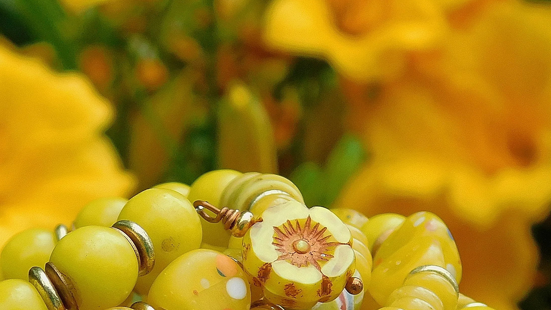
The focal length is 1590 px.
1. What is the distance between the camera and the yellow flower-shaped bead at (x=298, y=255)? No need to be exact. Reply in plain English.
I'd estimate 18 cm.
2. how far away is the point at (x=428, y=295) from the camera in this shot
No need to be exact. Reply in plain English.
The point at (x=428, y=295) sits about 20 cm away.
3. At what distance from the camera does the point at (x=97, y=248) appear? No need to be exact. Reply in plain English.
It's about 18 cm away.
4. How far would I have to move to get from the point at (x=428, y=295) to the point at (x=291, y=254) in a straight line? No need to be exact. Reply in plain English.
Roughly 2 cm.
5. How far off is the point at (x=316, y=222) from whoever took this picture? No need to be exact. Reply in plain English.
Close to 19 cm.
